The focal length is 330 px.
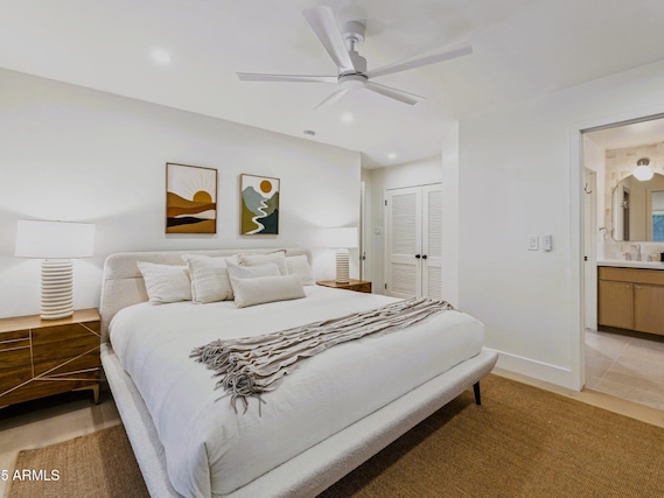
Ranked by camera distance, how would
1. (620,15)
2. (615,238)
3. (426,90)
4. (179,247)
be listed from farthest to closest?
1. (615,238)
2. (179,247)
3. (426,90)
4. (620,15)

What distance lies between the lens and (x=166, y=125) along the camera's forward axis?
125 inches

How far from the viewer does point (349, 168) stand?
467cm

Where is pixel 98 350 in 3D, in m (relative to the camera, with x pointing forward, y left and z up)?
(2.46, 1.67, -0.73)

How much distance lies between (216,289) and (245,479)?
1.86 m

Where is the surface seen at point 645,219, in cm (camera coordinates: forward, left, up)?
(403, -404, 38)

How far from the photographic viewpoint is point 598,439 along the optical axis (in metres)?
1.93

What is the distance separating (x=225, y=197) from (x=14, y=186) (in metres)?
1.58

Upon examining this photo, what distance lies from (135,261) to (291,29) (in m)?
2.19

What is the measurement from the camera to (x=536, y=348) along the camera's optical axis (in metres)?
2.84

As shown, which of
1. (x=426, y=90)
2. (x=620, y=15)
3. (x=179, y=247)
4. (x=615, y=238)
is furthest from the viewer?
(x=615, y=238)

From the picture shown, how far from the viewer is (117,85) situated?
2765mm

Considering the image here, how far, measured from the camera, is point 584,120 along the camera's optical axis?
8.31 ft

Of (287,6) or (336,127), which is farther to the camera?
(336,127)

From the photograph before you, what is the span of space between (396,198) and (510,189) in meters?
2.55

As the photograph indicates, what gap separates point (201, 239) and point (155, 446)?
230 cm

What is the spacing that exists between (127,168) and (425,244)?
3878 millimetres

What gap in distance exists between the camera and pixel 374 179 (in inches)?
231

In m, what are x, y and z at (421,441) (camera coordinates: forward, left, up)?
(1.94, -0.54, -1.15)

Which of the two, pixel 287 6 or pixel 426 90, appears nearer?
pixel 287 6

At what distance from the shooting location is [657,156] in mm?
3904

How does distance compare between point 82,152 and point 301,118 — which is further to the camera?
point 301,118

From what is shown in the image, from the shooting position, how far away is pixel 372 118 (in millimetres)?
3357
